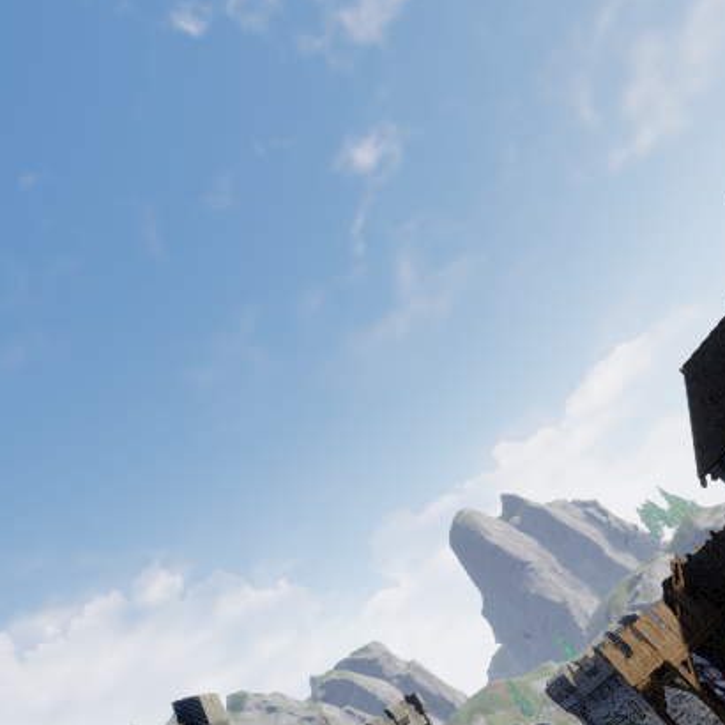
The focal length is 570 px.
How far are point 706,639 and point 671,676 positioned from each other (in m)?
3.85

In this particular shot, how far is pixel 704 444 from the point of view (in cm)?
3651

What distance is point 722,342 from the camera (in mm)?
36830

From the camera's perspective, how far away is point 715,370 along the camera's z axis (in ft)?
121

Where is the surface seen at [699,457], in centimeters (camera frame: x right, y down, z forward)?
(2062, 587, 3668)

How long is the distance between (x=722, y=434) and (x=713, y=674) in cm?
1321

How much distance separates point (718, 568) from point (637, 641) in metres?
6.46

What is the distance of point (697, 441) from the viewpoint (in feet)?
122

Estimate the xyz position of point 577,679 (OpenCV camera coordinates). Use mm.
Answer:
(21870, 32948, 60537)

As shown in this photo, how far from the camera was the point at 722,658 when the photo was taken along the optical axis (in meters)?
34.4

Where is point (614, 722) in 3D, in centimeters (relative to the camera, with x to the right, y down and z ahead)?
(2476, 3596, 5856)

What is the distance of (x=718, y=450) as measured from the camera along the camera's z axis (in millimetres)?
35458

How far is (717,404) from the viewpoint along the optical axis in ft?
119

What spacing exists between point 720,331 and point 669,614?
1740 cm

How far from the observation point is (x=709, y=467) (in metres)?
35.8

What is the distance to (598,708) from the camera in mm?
59379
